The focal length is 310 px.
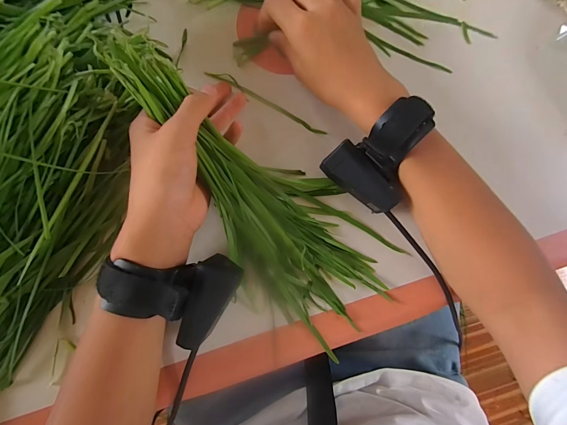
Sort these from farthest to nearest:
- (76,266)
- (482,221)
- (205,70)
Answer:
(205,70)
(76,266)
(482,221)

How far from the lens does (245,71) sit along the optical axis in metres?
0.301

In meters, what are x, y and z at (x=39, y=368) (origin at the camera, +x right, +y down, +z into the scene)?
(-0.201, 0.129, 0.252)

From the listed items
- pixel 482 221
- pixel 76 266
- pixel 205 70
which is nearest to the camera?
pixel 482 221

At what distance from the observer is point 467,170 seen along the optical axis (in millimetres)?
244

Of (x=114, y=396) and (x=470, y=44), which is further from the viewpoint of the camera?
(x=470, y=44)

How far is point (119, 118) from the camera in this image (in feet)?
0.873

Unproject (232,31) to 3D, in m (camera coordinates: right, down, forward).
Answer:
(-0.051, -0.181, 0.305)

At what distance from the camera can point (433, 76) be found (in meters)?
0.311

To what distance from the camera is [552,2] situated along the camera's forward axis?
1.061 feet

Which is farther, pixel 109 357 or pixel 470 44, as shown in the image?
pixel 470 44

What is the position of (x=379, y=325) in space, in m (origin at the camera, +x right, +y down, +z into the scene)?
(0.086, 0.101, 0.274)

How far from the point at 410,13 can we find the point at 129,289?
0.369m

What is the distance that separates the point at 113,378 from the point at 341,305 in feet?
0.596

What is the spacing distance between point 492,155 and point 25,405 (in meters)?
0.475

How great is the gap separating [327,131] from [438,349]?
0.323 meters

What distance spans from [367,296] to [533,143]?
234 millimetres

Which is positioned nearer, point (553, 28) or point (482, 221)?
point (482, 221)

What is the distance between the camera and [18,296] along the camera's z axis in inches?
9.57

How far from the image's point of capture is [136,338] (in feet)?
0.705

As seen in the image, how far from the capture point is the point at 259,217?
0.257 m

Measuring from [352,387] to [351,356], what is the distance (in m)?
0.055

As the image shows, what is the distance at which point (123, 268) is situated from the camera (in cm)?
20.2
